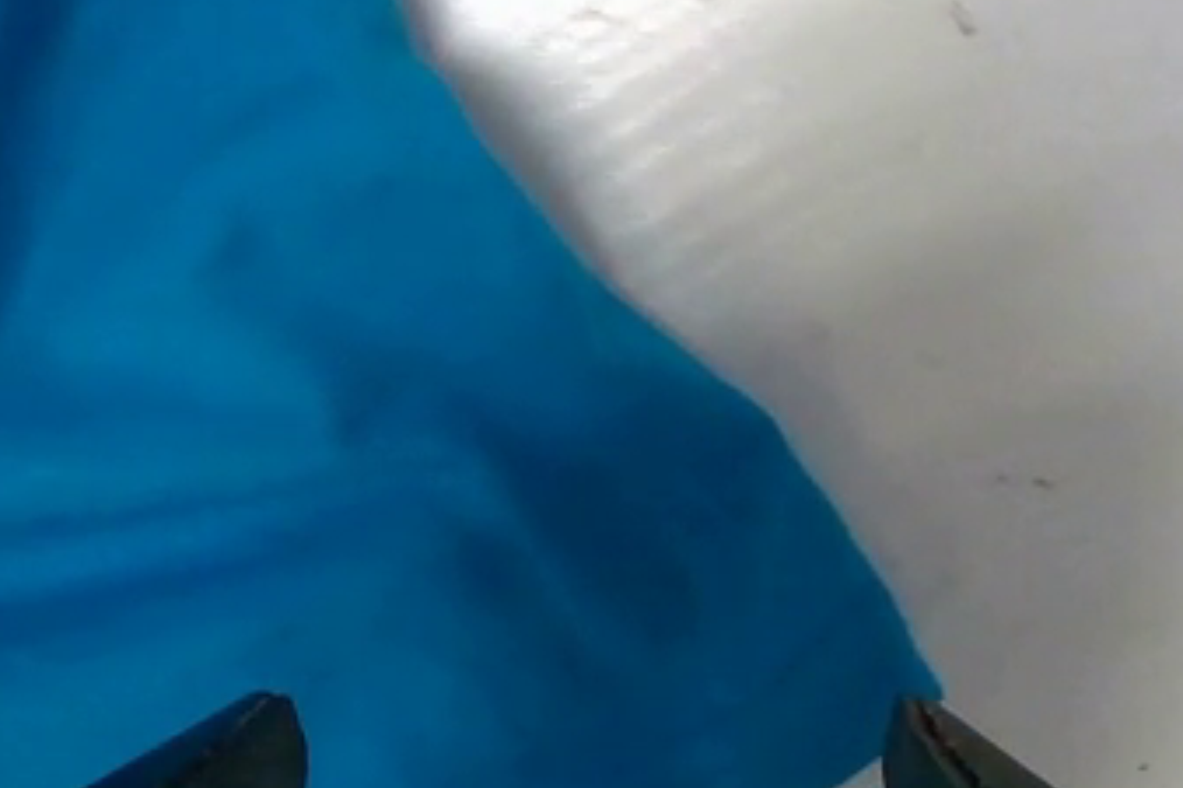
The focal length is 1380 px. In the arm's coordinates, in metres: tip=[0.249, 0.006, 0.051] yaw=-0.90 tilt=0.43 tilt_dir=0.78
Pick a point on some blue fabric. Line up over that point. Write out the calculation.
Blue fabric: at (61, 351)
Spot straight below the gripper: (618, 560)
Offset right in the picture ≈ -0.072 m
Offset up in the picture ≈ 0.028 m
Picture right, in the arm's axes = (cos(yaw), sin(yaw)) = (cos(-0.90), sin(-0.90)) = (0.622, -0.783)
Picture up, in the arm's axes = (-sin(yaw), cos(yaw)) = (0.783, 0.622)
Move = offset right × picture right + offset up × picture up = -0.072 × (0.622, -0.783) + 0.028 × (0.783, 0.622) = (-0.023, 0.074) m
New position = tip + move = (0.249, 0.006) + (-0.023, 0.074) = (0.226, 0.080) m
Length of the move = √((-0.023)² + 0.074²) = 0.077 m
Lined up to begin with (within 0.02 m)? 0.077 ≥ 0.02, so no
